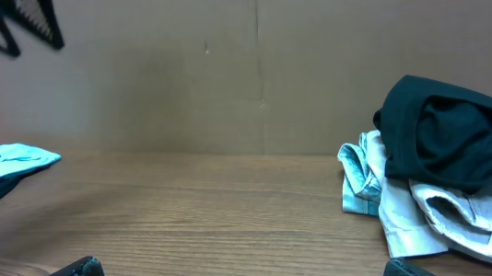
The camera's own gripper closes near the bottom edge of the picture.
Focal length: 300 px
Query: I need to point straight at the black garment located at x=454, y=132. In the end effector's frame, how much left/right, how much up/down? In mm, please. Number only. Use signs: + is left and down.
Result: -235, 33
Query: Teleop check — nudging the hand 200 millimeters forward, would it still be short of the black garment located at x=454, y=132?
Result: yes
